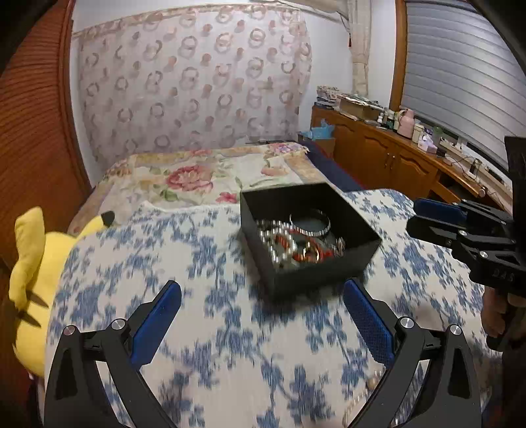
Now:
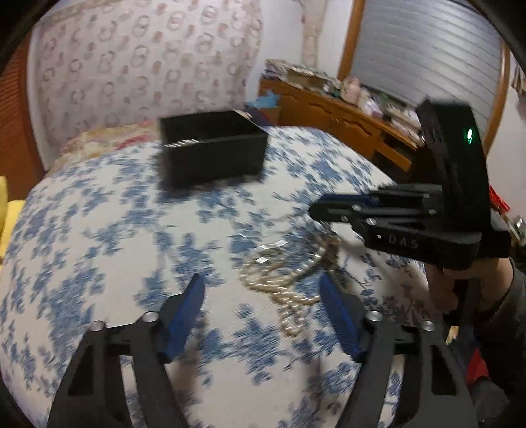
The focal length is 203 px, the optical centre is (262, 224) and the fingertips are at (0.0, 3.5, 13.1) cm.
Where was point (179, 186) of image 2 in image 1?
[279, 299]
